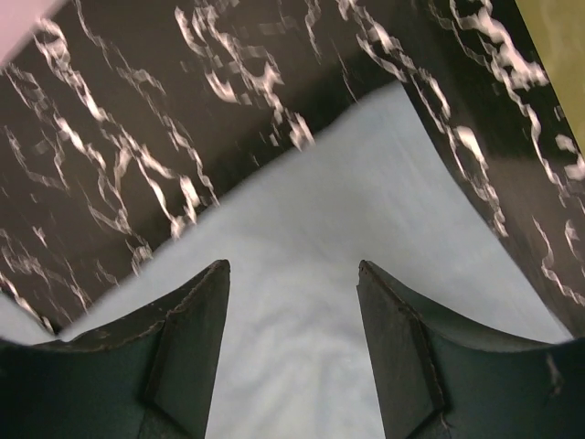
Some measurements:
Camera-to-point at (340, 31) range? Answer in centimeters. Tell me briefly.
26.2 cm.
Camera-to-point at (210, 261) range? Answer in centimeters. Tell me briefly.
31.3 cm.
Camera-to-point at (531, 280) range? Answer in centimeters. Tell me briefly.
27.5 cm.
